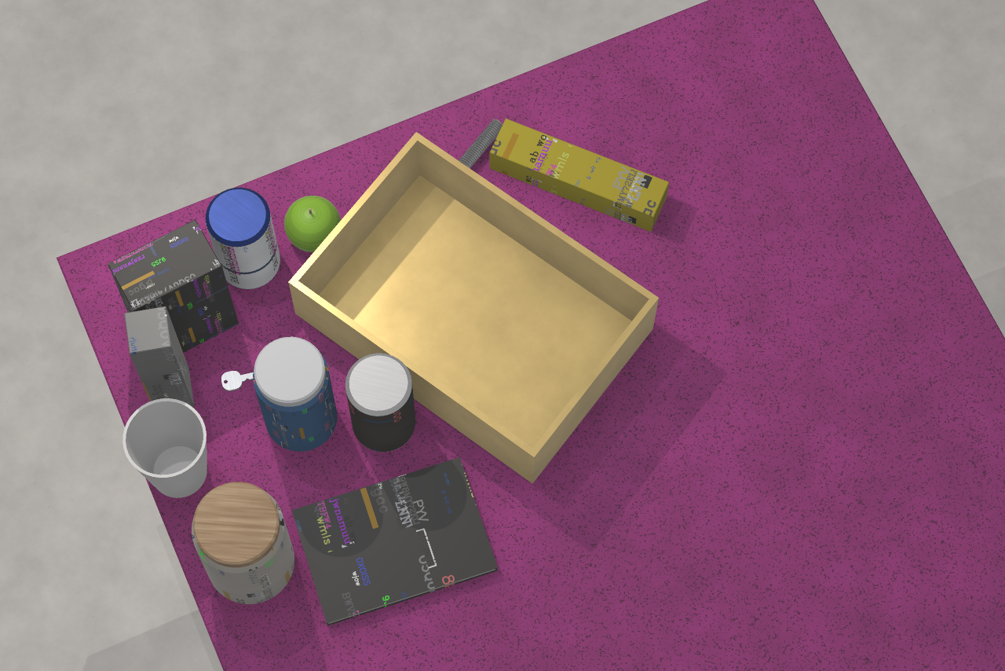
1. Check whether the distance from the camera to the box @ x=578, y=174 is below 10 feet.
Yes.
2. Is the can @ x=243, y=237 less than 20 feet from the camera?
Yes.
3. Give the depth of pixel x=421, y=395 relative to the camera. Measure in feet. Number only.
7.4
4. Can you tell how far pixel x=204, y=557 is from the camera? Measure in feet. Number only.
6.8
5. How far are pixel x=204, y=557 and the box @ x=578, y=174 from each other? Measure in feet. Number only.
1.9
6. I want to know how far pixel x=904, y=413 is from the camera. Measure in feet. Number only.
7.5
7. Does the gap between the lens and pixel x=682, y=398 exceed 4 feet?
Yes.
